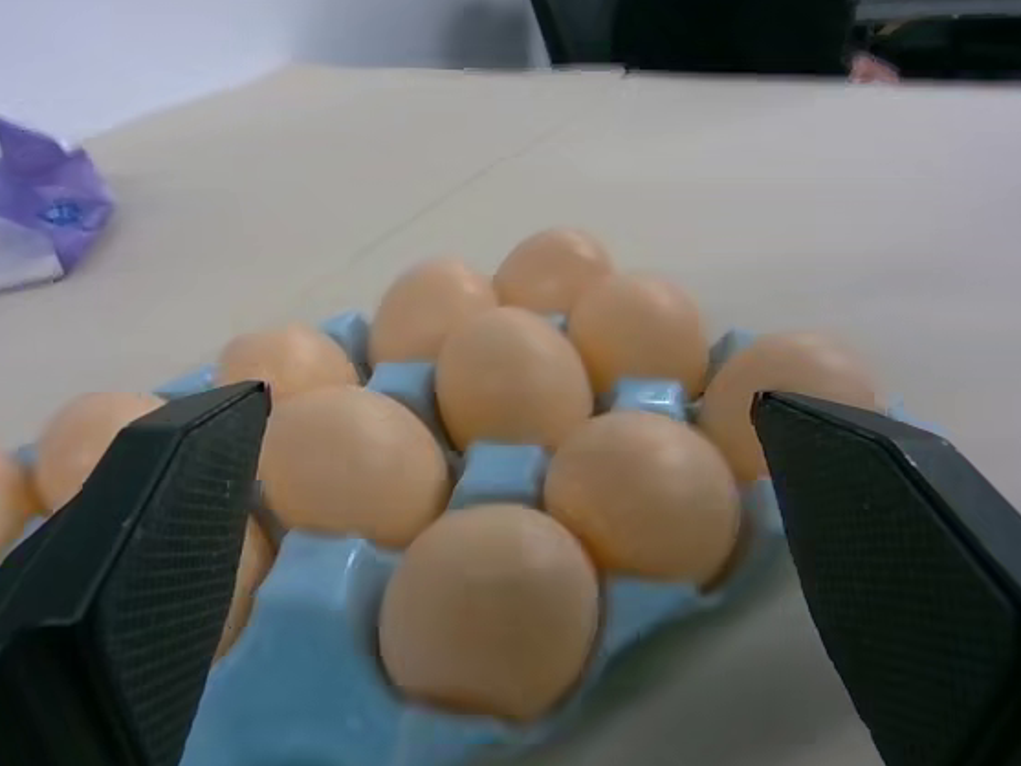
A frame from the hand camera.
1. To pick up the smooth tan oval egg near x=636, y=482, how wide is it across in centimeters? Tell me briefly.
roughly 4.1 cm
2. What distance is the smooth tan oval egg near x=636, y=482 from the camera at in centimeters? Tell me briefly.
I'd say 14.8 cm.
